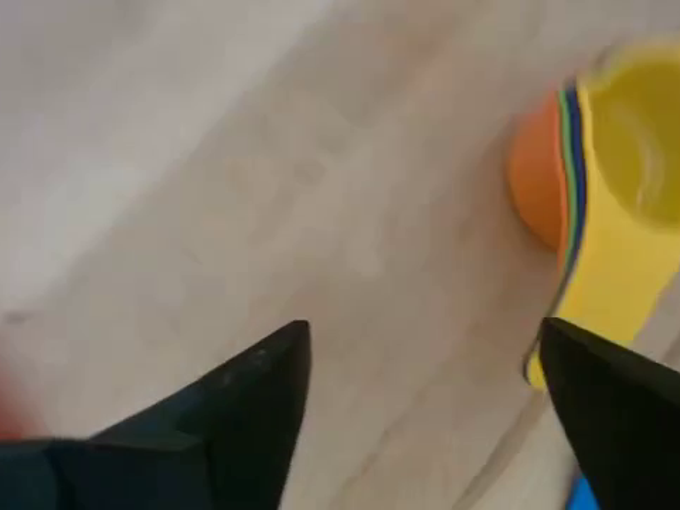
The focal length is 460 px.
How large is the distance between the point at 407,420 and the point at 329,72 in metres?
0.16

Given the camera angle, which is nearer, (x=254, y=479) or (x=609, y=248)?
(x=254, y=479)

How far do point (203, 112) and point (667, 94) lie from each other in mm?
189

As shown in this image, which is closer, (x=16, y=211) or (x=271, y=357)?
(x=271, y=357)

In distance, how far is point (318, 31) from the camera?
8.06 inches

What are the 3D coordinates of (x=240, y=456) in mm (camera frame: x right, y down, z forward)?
(-14, 28, 65)

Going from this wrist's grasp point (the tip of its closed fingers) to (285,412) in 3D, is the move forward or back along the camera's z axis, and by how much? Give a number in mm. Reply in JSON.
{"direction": "back", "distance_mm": 26}

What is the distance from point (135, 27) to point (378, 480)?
0.708 feet

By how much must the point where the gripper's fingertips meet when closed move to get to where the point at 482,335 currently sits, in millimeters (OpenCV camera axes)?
(45, 17, 100)

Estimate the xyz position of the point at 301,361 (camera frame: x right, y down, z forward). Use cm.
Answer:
(-0.7, 2.1, 8.9)

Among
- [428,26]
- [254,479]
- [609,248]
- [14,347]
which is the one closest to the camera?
[254,479]

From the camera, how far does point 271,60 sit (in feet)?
0.66

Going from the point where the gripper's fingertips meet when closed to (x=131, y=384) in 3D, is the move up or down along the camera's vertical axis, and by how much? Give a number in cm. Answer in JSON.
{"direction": "down", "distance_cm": 3.1}

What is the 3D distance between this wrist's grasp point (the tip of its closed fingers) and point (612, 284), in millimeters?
91

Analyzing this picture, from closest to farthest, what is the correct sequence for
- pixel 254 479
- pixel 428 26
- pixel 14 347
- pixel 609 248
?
1. pixel 254 479
2. pixel 609 248
3. pixel 14 347
4. pixel 428 26

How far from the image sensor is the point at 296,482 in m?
0.19

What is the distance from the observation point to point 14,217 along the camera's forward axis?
18.6 cm

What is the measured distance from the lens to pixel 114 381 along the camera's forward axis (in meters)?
0.19

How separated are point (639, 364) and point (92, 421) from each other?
7.49 inches

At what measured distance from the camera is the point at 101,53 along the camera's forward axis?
0.634 feet

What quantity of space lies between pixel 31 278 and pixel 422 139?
16.8cm

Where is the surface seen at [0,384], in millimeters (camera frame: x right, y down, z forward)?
(-126, 48, 183)

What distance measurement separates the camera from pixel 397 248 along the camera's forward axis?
205 mm

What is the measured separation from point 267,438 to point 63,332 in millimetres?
147

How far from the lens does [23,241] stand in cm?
18.6

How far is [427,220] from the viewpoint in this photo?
8.15 inches

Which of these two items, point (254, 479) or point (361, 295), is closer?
point (254, 479)
